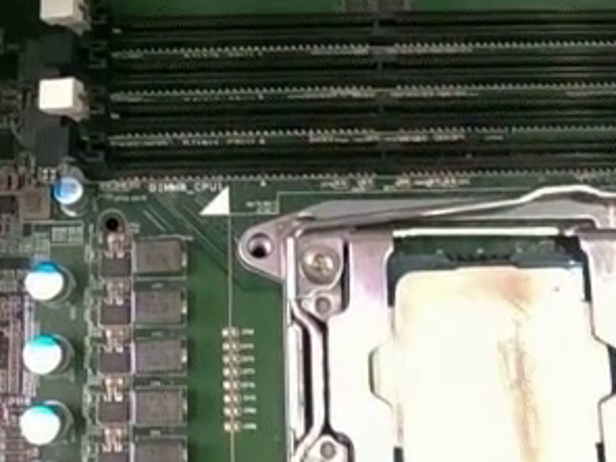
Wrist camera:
- camera-to-point [587, 311] distance: 0.175 m
- range to point [552, 198]: 0.183 m
- point [429, 42] depth (from camera): 0.189 m
- depth at point [157, 115]: 0.180 m
- point [40, 71] / point [157, 115] distance: 0.027 m
